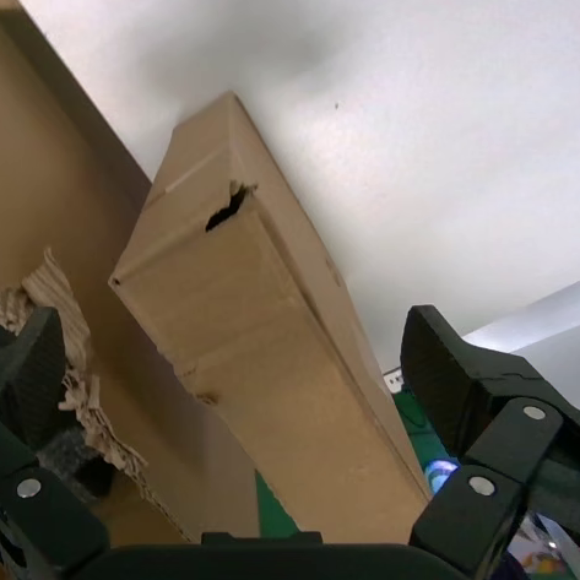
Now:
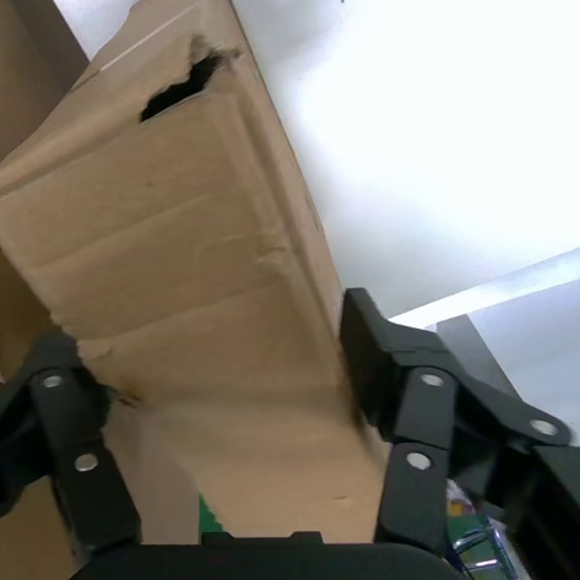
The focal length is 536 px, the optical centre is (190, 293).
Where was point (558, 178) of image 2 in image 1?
[551, 223]
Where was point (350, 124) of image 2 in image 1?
[359, 198]
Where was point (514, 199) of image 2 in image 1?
[515, 244]
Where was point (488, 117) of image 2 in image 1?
[477, 180]
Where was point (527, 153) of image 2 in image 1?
[518, 206]
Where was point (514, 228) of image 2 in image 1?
[521, 269]
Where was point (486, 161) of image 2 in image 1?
[482, 215]
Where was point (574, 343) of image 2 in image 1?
out of view
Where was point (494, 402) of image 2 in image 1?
on the gripper
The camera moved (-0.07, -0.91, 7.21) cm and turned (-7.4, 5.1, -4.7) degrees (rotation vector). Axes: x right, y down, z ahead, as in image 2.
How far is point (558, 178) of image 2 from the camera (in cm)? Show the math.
Match in image 1: (551, 223)
Lens distortion: small
With the camera's turn undone = (551, 223) rotated by (7.4, -5.1, 4.7) degrees = (499, 184)
Shift in x = 499 - 558 = -59 px
Pixels from centre = 499 - 190 = 309 px
Depth = (focal length · move right - pixels from centre · move ahead) / shift = (536 · (-0.07) - 309 · 7.21) / (-59) = (-37.52 - 2227.89) / (-59) = -2265.41 / (-59) = 38.4 cm
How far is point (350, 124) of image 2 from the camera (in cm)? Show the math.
Match in image 1: (359, 198)
Lens distortion: small
With the camera's turn undone = (359, 198) rotated by (7.4, -5.1, 4.7) degrees = (322, 140)
Shift in x = 322 - 350 = -28 px
Pixels from centre = 322 - 190 = 132 px
Depth = (focal length · move right - pixels from centre · move ahead) / shift = (536 · (-0.07) - 132 · 7.21) / (-28) = (-37.52 - 951.72) / (-28) = -989.24 / (-28) = 35.3 cm
